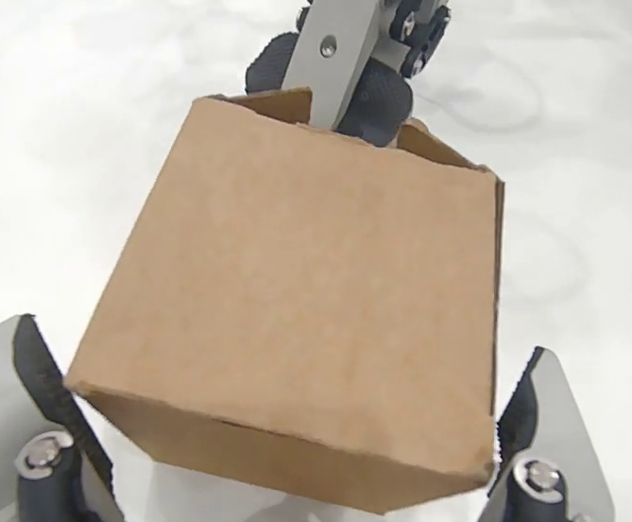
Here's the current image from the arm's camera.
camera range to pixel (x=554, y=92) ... 29.0cm
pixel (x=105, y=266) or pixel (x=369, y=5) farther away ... pixel (x=105, y=266)
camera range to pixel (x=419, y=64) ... 18.5cm
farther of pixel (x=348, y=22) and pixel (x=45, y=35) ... pixel (x=45, y=35)
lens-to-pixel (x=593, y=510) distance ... 7.6cm
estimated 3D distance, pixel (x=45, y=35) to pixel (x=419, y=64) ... 20.9cm
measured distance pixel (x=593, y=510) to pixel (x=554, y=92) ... 27.5cm
